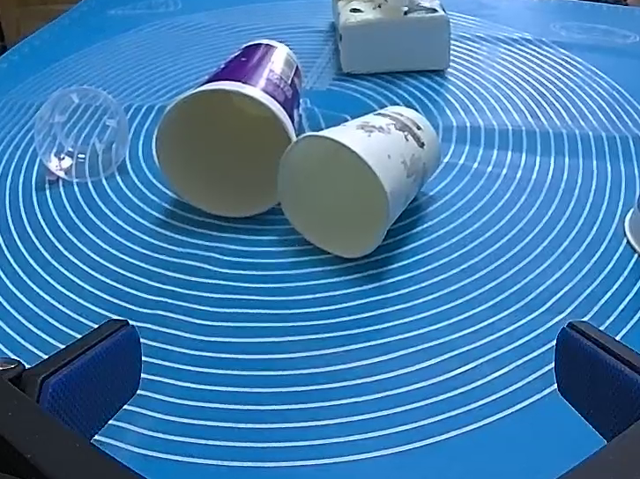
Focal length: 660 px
Input: Suppose the purple cup at <233, 142> stays put and the white cup at <354, 178> gets nudged away from it. Seen from the camera, does the white cup at <354, 178> slide left or right?
Output: Right
Input: In which direction, leftward or rightward from the camera, would a sideways sweep of the white cup at <354, 178> bring it into contact with the purple cup at <233, 142>?
Output: Leftward
